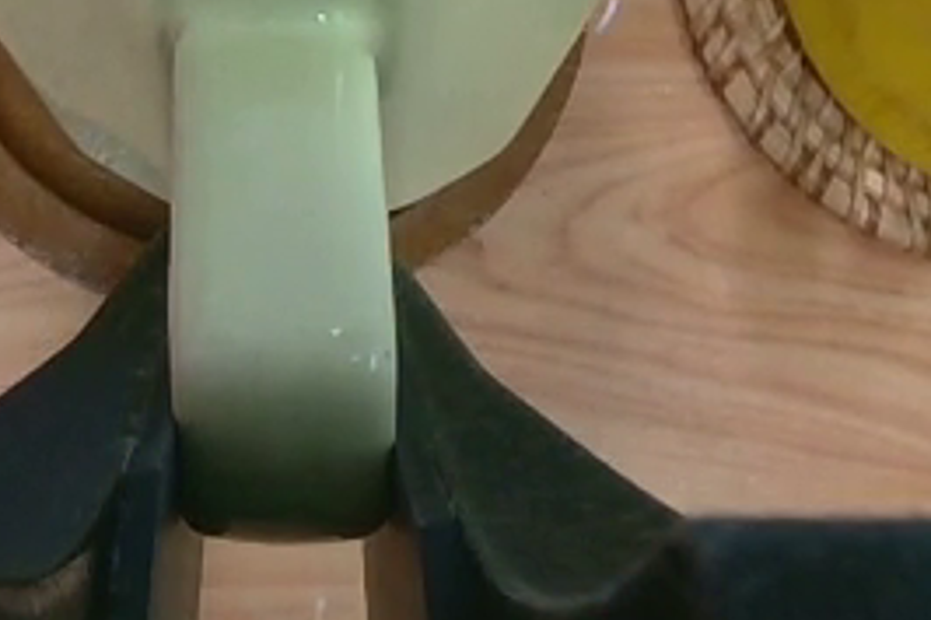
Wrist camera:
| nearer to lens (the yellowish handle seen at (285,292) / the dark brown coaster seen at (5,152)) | The yellowish handle |
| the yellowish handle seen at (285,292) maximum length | 0.04 meters |
